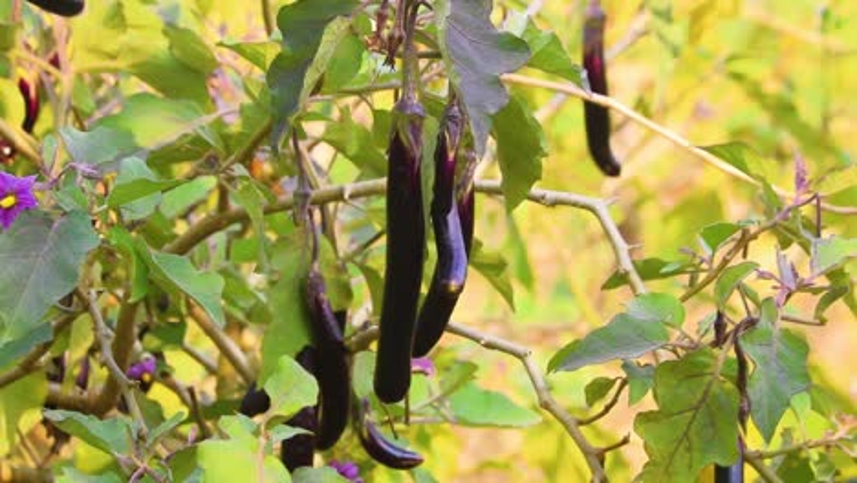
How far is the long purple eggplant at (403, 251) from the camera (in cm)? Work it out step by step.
Opposite edges: (410, 98), (393, 403)
Actual size ≈ 20.0 cm
Size in pixels = √((410 - 393)² + (403 - 98)²) = 305 px
Focal length ≈ 3270 px
Depth = focal length · actual size / size in pixels = 3270 · 20.0 / 305 = 214.4 cm
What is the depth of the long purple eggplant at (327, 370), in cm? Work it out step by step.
Opposite edges: (318, 271), (331, 447)
Actual size ≈ 12.9 cm
Size in pixels = √((331 - 318)² + (447 - 271)²) = 176 px
Depth = focal length · actual size / size in pixels = 3270 · 12.9 / 176 = 239.7 cm
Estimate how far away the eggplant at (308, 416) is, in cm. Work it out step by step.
Opposite edges: (306, 345), (293, 471)
Actual size ≈ 9.3 cm
Size in pixels = √((306 - 293)² + (471 - 345)²) = 127 px
Depth = focal length · actual size / size in pixels = 3270 · 9.3 / 127 = 239.5 cm
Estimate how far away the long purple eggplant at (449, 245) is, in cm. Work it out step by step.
Opposite edges: (454, 102), (425, 356)
Actual size ≈ 17.0 cm
Size in pixels = √((454 - 425)² + (356 - 102)²) = 256 px
Depth = focal length · actual size / size in pixels = 3270 · 17.0 / 256 = 217.1 cm
